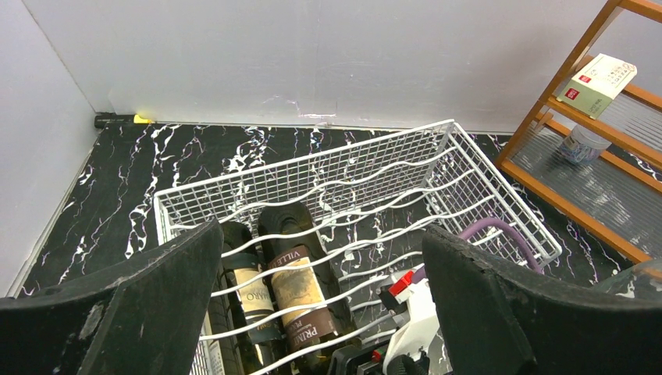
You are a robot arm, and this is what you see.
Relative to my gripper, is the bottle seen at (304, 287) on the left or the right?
left
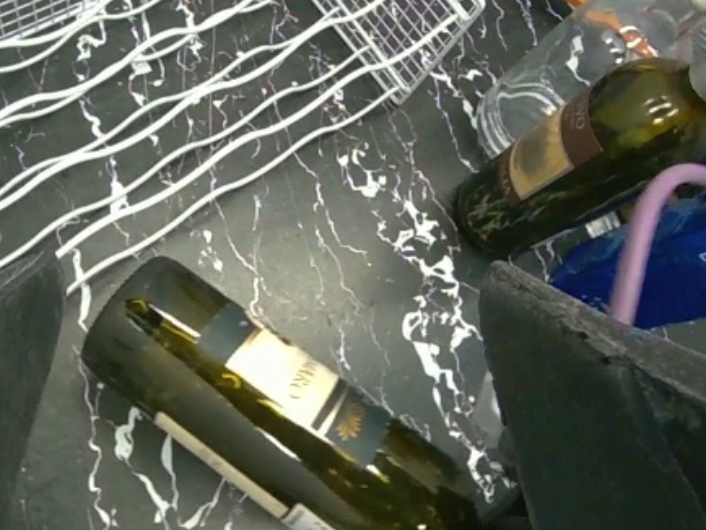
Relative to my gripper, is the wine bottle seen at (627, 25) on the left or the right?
right
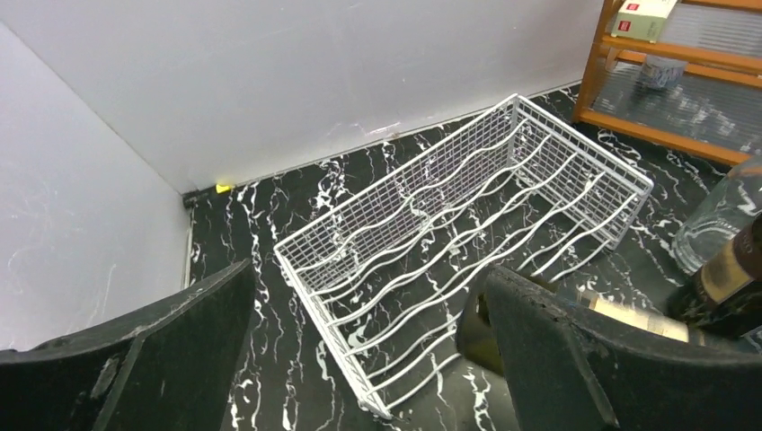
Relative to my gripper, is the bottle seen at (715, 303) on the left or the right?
right
